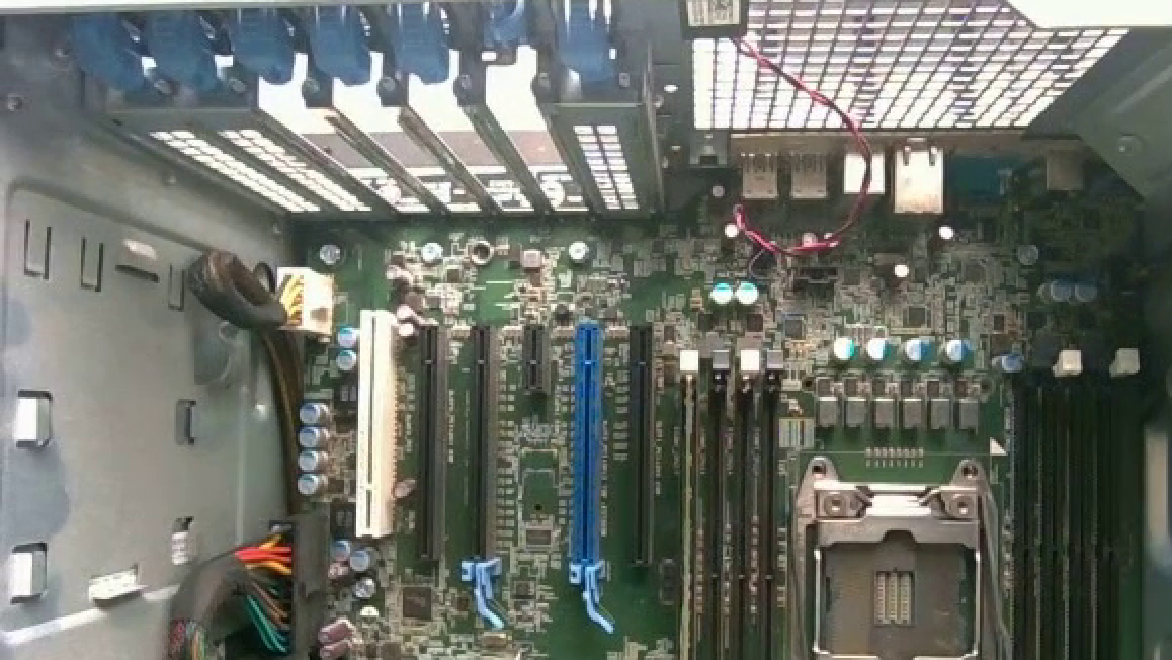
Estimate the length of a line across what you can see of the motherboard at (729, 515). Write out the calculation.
Actual span ~ 30.7 cm
Edge pixels: (332, 515), (1138, 515)
Apparent span = 1138 - 332 = 806 px
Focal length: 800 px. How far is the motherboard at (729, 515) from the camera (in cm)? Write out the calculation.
Depth = focal length * actual span / apparent span = 800 * 30.7 / 806 = 30.5 cm
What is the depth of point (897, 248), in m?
0.30
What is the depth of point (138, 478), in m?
0.24
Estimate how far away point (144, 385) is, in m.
0.24
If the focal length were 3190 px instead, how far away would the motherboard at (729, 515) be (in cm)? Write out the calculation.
Depth = focal length * actual span / apparent span = 3190 * 30.7 / 806 = 121.5 cm
